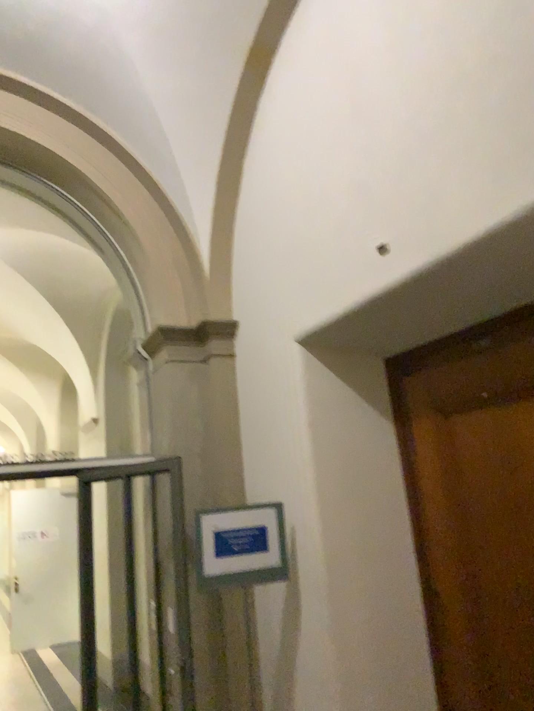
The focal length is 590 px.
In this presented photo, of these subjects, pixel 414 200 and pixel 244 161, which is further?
pixel 244 161

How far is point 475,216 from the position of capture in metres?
2.20

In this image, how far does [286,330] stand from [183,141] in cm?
146

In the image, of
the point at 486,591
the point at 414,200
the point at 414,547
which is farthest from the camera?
the point at 414,547

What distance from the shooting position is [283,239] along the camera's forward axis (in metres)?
3.56

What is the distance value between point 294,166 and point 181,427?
6.10 feet

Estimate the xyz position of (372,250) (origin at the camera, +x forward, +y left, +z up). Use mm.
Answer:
(2758, -498, 457)

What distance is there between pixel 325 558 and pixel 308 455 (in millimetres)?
527

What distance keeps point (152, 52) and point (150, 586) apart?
3414mm

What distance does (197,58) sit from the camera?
354cm

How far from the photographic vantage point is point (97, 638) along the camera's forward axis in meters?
3.64

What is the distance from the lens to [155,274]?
13.6ft

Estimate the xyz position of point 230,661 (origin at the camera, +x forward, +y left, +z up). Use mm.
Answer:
(3496, 206, -1852)

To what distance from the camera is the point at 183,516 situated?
12.9ft

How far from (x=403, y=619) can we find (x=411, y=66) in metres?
2.64

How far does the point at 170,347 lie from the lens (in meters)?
4.08

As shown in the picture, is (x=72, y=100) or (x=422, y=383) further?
(x=72, y=100)

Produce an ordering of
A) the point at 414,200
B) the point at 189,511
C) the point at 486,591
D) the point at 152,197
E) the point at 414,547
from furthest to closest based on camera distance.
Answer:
the point at 152,197, the point at 189,511, the point at 414,547, the point at 486,591, the point at 414,200

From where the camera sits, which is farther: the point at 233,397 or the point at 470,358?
the point at 233,397

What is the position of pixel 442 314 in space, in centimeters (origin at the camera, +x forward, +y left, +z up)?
(273, -81, 16)

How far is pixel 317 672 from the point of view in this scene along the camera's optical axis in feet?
9.83

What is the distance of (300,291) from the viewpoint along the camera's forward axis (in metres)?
3.32

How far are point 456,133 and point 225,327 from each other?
2100mm
